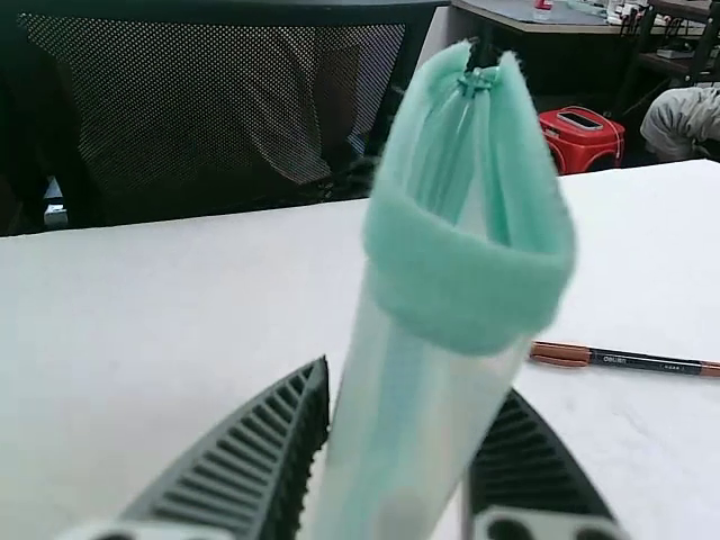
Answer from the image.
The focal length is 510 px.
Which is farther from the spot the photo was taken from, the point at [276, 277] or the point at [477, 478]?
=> The point at [276, 277] is the more distant one.
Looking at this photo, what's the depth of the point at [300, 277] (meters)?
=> About 0.398m.
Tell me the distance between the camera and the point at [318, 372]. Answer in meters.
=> 0.129m, roughly.
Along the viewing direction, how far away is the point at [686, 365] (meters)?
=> Somewhere near 0.321m.
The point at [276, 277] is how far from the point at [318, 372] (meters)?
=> I'd say 0.276m.
